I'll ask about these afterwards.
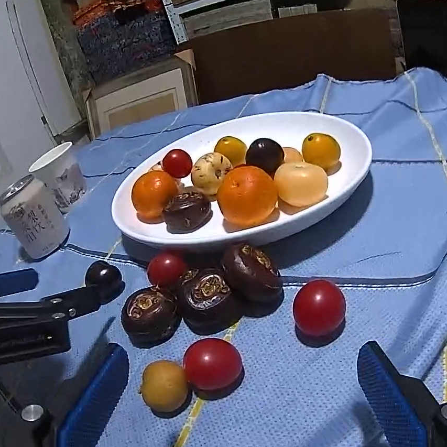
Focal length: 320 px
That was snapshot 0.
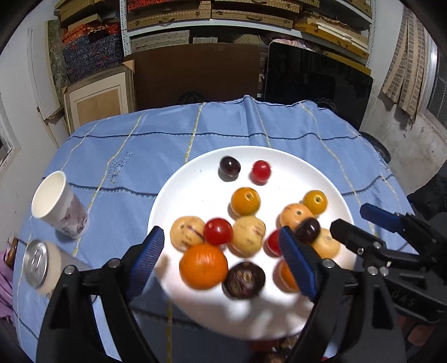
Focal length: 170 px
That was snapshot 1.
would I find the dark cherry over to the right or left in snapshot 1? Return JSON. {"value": "right"}
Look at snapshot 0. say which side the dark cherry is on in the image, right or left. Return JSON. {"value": "left"}
